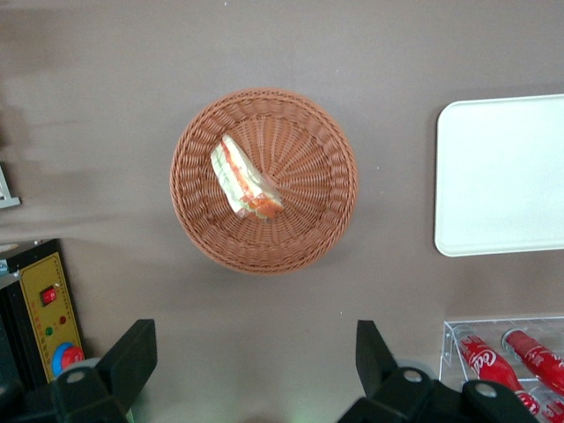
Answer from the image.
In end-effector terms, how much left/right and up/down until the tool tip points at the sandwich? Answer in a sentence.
Correction is 4.1 cm left and 4.8 cm up.

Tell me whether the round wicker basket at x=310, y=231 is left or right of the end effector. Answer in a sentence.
I'm going with right.

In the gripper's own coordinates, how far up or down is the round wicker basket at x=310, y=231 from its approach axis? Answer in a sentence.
Move the gripper 4.3 cm down.

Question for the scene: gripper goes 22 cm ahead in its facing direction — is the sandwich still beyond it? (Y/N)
Y

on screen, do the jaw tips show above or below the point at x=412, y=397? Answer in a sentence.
In the picture, the jaw tips are above the point at x=412, y=397.

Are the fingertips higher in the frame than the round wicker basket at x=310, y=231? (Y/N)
N.

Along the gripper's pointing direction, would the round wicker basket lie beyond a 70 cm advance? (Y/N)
N

